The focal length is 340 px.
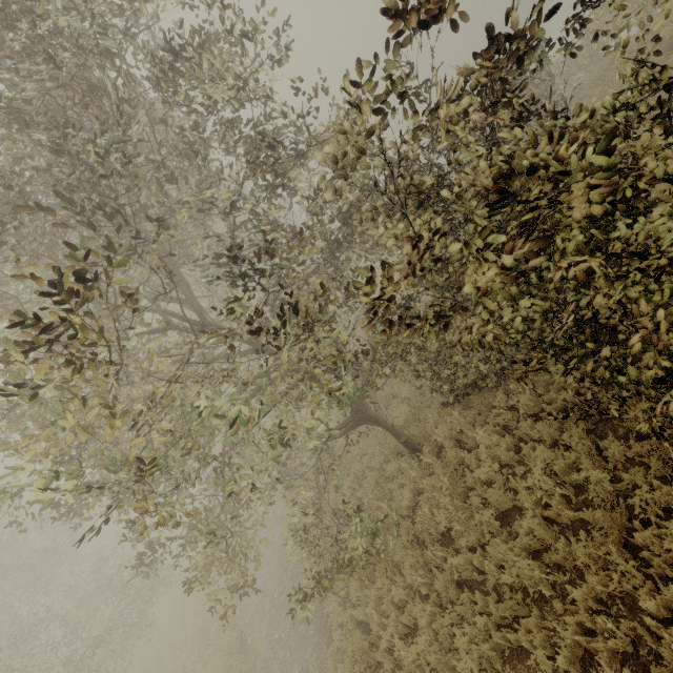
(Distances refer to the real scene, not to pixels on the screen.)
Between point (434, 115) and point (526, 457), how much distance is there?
6408mm

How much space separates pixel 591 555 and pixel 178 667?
15617mm

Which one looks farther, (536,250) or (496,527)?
(496,527)

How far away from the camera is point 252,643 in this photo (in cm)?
1055

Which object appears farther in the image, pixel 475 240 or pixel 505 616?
pixel 505 616

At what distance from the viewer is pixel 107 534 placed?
94.7 feet

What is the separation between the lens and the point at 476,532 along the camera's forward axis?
251 inches

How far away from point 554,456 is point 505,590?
2314 millimetres

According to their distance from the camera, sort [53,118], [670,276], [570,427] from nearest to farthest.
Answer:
[670,276] → [53,118] → [570,427]

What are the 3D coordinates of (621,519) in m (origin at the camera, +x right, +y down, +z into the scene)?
(4.02, 2.59, 4.74)

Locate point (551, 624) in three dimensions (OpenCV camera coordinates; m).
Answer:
(3.08, 4.11, 4.81)

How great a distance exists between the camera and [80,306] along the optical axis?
253cm

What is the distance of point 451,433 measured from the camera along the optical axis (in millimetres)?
8414

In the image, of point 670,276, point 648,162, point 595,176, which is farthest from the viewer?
point 670,276

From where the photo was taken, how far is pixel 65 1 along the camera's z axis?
10.5 feet

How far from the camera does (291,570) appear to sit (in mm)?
11383

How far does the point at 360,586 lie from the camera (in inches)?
320

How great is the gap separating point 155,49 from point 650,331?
25.5 feet

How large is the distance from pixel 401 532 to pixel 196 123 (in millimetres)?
8568

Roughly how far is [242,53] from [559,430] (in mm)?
7986

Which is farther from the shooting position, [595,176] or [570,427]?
[570,427]

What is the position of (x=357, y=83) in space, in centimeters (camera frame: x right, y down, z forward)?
(15, -186, 247)

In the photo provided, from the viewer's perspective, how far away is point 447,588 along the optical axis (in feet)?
20.6
